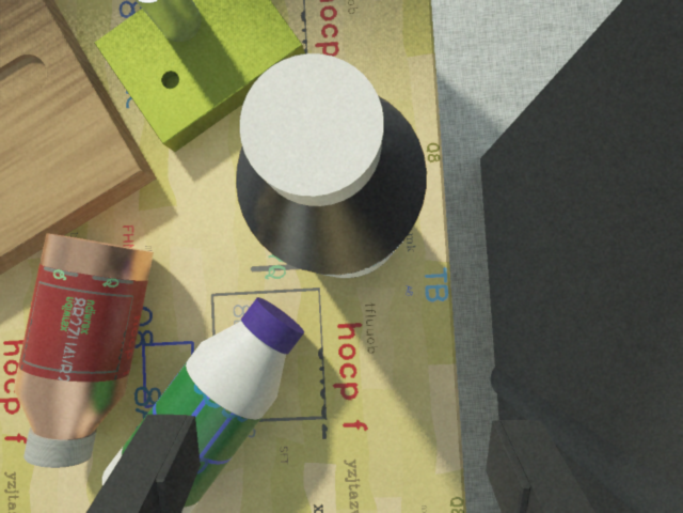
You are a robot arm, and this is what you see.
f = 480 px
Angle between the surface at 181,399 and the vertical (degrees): 61
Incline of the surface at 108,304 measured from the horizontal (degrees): 48
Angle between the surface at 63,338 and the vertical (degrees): 78
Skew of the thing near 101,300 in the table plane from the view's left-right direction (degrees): 80
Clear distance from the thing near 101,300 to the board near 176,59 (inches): 2
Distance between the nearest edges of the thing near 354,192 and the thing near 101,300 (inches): 3
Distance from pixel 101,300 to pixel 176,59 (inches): 5
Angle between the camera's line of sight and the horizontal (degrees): 86
